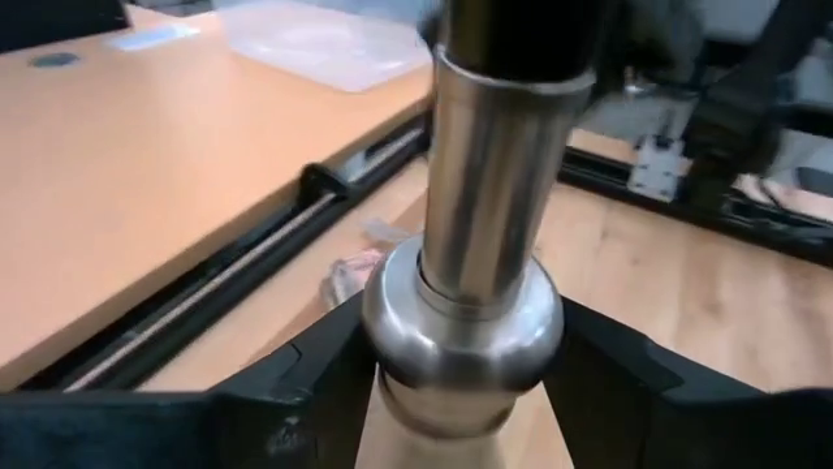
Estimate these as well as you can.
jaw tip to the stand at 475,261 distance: 47 millimetres
